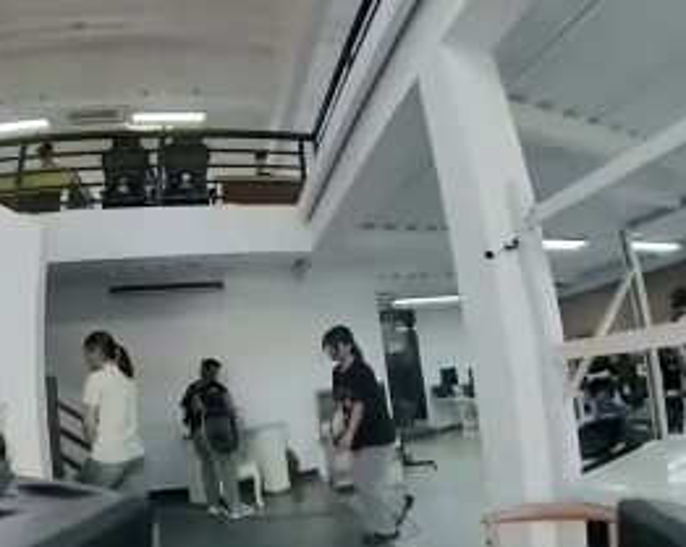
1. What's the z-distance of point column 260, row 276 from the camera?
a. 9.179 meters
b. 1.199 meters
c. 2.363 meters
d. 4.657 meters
d
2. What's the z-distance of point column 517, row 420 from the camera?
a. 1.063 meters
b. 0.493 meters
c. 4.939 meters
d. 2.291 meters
a
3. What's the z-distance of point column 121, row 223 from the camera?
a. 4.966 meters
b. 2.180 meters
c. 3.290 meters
c
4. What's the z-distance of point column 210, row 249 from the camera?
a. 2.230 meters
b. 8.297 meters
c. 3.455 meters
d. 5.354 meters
c
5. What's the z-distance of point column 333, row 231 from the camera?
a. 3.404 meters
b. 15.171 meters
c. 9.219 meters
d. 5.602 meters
a
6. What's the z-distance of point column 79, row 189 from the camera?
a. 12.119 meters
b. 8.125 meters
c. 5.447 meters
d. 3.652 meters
d
